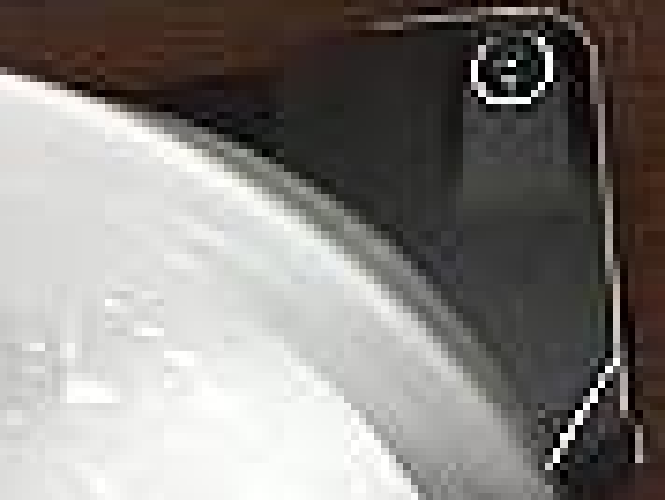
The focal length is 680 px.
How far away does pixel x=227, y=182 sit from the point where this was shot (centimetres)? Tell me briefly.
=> It's about 11.3 cm away.
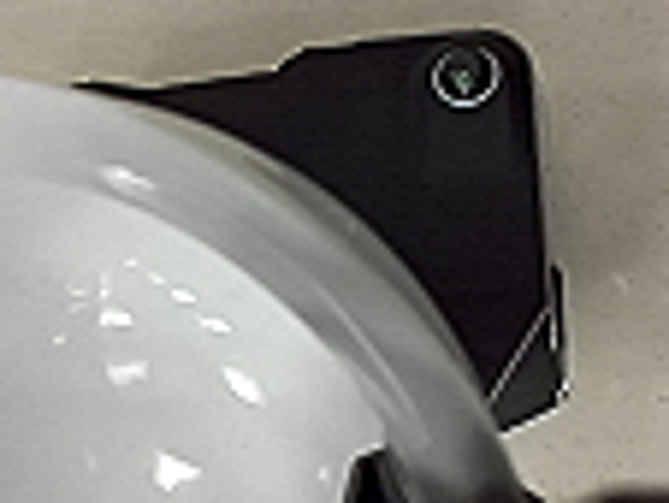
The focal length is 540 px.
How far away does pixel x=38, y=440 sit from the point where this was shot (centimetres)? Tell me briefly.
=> It's about 17.1 cm away.
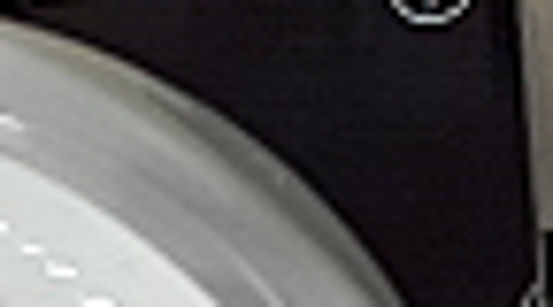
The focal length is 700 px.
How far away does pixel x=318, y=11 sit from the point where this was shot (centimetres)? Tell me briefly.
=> It's about 47.2 cm away.
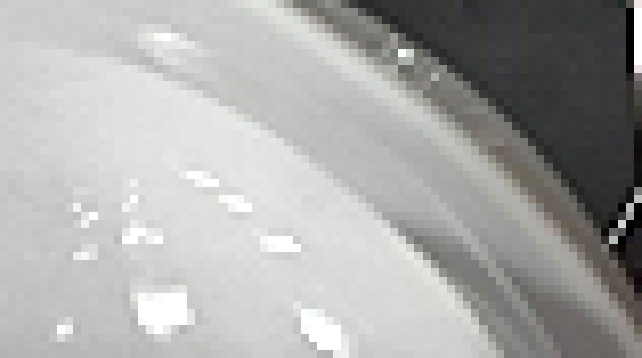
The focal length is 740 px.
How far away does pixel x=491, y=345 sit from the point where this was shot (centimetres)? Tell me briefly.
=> It's about 14.6 cm away.
